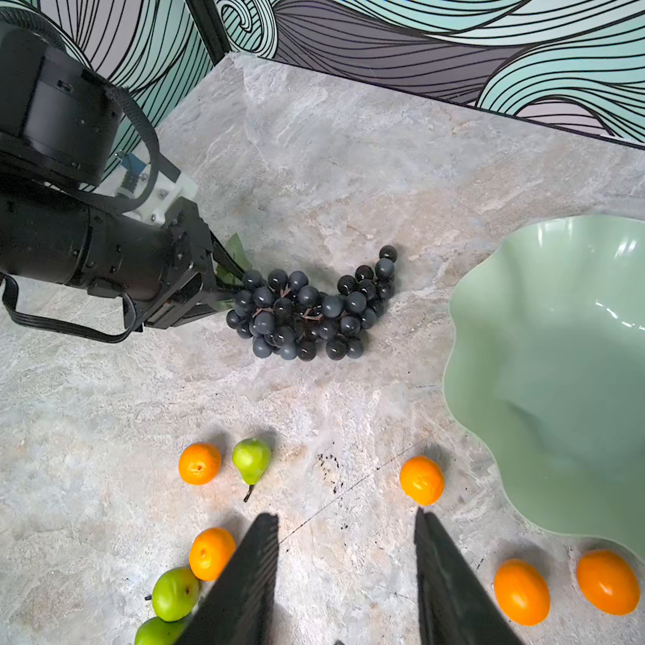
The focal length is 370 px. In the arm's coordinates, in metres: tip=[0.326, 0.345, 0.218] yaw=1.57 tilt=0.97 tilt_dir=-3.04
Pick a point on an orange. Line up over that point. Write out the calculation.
Orange: pixel (421, 481)
Spot straight below the gripper: (382, 533)
Error right in the image ≈ 0.031 m
Error up in the image ≈ 0.031 m
Image right, in the arm's axes = (cos(yaw), sin(yaw)) = (cos(1.57), sin(1.57)) = (0.001, 1.000)
Image up, in the arm's axes = (-sin(yaw), cos(yaw)) = (-1.000, 0.001)
Move = error right × image right + error up × image up = 0.031 × (0.001, 1.000) + 0.031 × (-1.000, 0.001) = (-0.031, 0.031) m
New position = tip + move = (0.326, 0.345) + (-0.031, 0.031) = (0.295, 0.376) m
Length of the move = √((-0.031)² + 0.031²) = 0.044 m
Lined up to begin with (within 0.02 m)? 0.044 ≥ 0.02, so no
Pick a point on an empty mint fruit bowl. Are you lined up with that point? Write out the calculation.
Empty mint fruit bowl: pixel (642, 397)
Spot straight below the gripper: (382, 533)
Error right in the image ≈ 0.207 m
Error up in the image ≈ 0.085 m
Image right, in the arm's axes = (cos(yaw), sin(yaw)) = (cos(1.57), sin(1.57)) = (0.001, 1.000)
Image up, in the arm's axes = (-sin(yaw), cos(yaw)) = (-1.000, 0.001)
Move = error right × image right + error up × image up = 0.207 × (0.001, 1.000) + 0.085 × (-1.000, 0.001) = (-0.085, 0.207) m
New position = tip + move = (0.326, 0.345) + (-0.085, 0.207) = (0.241, 0.552) m
Length of the move = √((-0.085)² + 0.207²) = 0.224 m
Lined up (within 0.02 m)? 0.224 ≥ 0.02, so no
